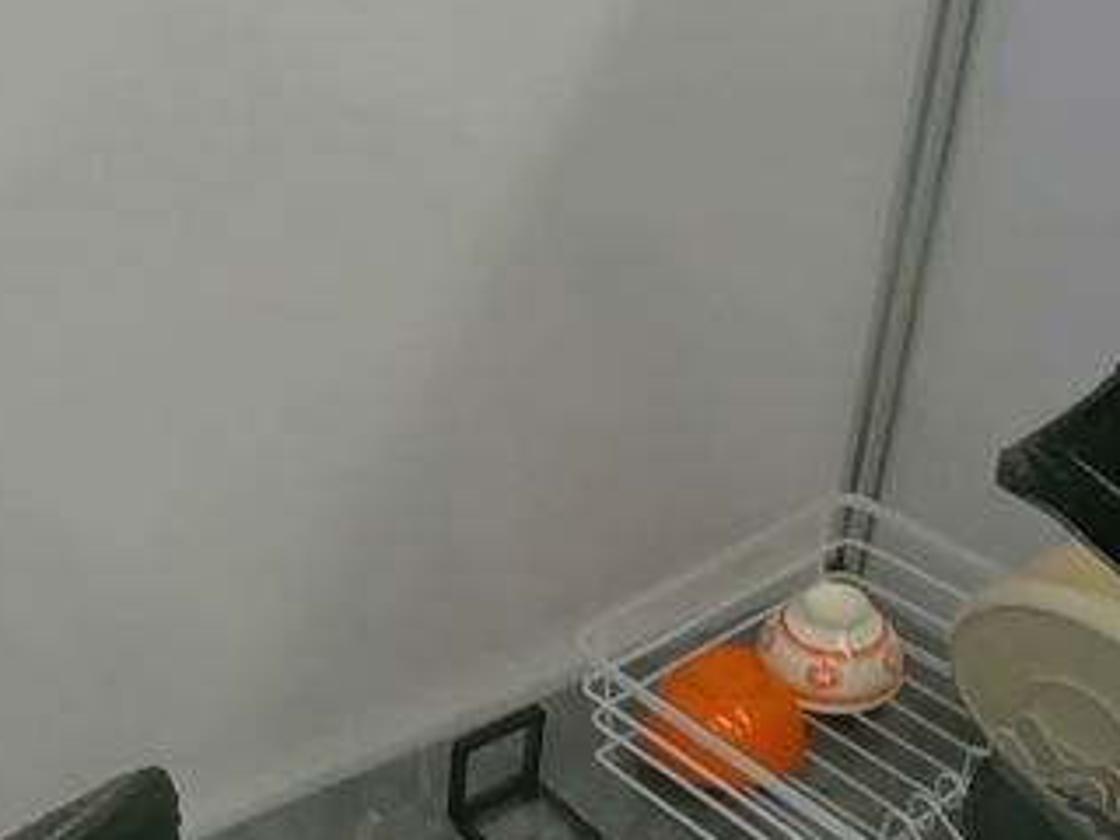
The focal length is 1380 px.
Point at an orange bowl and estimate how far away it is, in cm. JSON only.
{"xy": [729, 698], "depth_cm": 92.5}
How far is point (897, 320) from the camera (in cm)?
109.9
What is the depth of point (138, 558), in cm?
80.3
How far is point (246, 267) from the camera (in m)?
0.76
